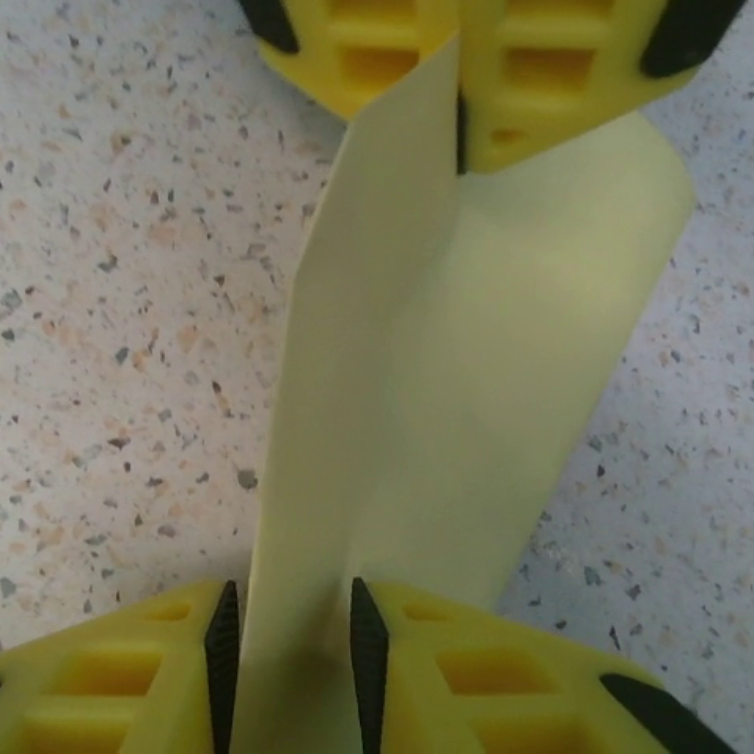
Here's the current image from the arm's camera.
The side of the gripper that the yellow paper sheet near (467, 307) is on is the right.
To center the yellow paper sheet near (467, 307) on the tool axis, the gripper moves 3.5 centimeters to the right and 3.1 centimeters up.
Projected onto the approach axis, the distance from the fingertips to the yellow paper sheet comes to 5.0 centimeters.
